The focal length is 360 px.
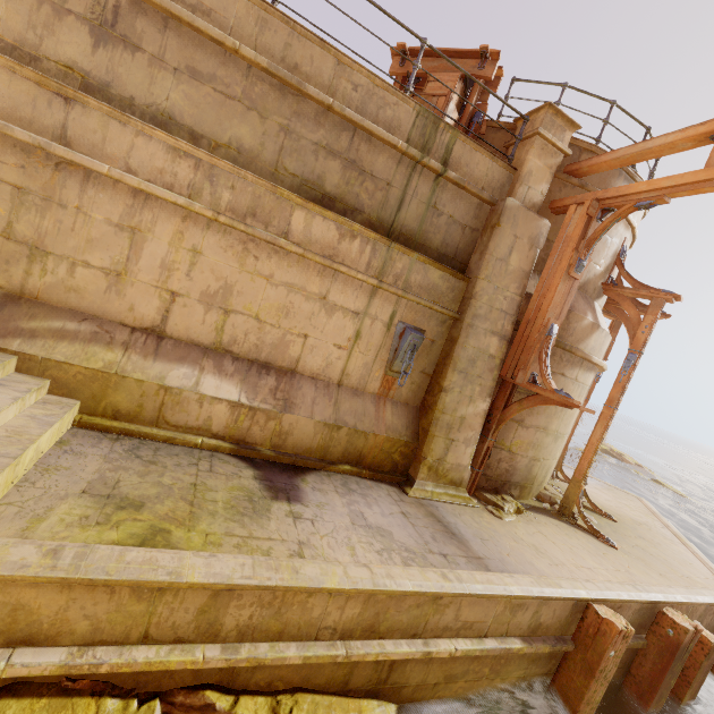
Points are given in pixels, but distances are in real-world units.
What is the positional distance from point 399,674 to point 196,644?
92.3 inches

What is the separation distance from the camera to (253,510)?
4151 millimetres

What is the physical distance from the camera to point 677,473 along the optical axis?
156ft

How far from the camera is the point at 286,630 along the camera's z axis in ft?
11.2

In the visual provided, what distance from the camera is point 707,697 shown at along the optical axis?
21.6ft

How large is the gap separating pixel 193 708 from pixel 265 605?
1.02 meters

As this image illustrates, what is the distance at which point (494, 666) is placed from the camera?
4.62m

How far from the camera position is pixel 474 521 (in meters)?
5.92

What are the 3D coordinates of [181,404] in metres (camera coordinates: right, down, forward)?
(-2.39, 0.64, 4.96)

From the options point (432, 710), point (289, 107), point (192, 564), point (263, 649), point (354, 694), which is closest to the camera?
point (192, 564)

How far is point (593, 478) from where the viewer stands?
12.6 meters

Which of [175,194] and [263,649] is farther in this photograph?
[175,194]

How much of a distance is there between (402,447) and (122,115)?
6081 mm

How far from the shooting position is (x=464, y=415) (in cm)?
642

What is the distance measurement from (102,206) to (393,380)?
4853 millimetres

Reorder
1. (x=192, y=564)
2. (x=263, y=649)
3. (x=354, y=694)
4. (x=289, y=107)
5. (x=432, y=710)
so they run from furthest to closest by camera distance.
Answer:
(x=289, y=107) > (x=432, y=710) > (x=354, y=694) > (x=263, y=649) > (x=192, y=564)

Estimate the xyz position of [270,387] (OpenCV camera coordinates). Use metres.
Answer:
(-1.32, 0.46, 5.52)

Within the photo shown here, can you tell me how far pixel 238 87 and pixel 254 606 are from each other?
611 cm

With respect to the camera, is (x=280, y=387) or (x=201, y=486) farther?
(x=280, y=387)

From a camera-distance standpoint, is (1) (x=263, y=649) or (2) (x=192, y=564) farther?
(1) (x=263, y=649)

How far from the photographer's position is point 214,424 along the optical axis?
16.9 feet

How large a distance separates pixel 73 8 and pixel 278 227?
321cm

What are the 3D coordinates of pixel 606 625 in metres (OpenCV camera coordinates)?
(3.19, 3.42, 4.63)
